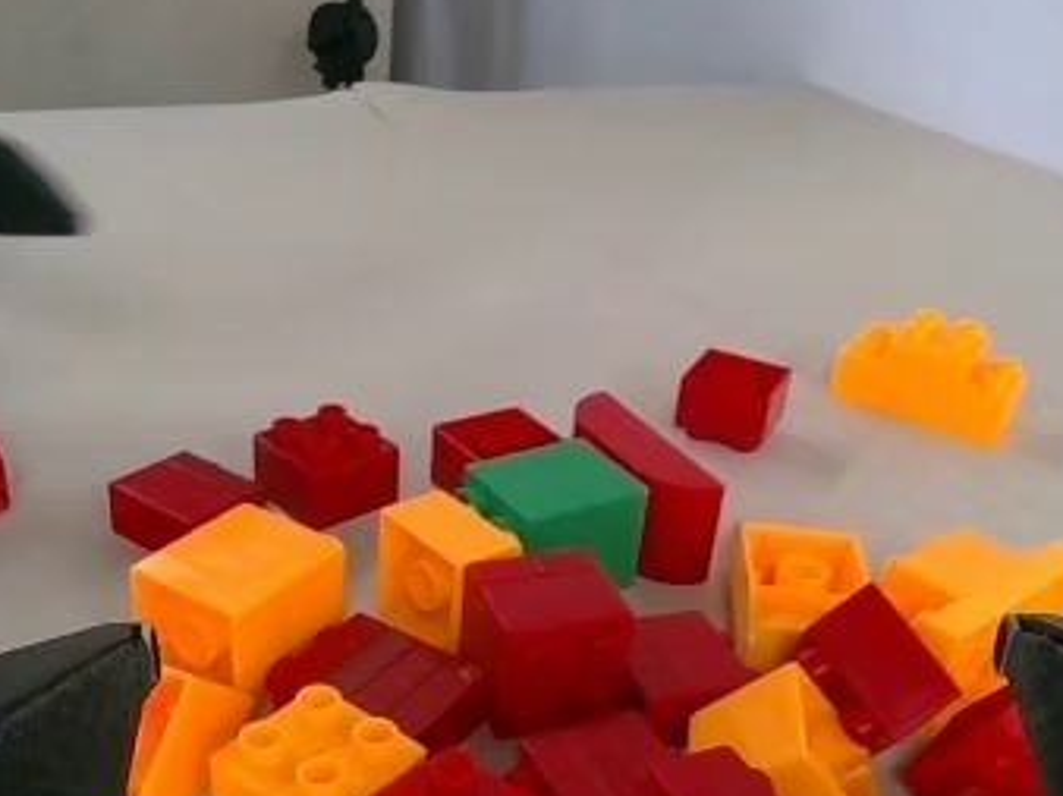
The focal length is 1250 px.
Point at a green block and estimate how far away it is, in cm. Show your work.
Pixel: (561, 492)
Endpoints: (469, 466), (644, 527)
Apparent size = √((644 - 469)² + (527 - 466)²) = 185 px
True size ≈ 4.8 cm
Distance = focal length · true size / apparent size = 1250 · 4.8 / 185 = 32.4 cm
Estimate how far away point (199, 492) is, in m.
0.332
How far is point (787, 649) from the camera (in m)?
0.295
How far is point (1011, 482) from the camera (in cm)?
40.8
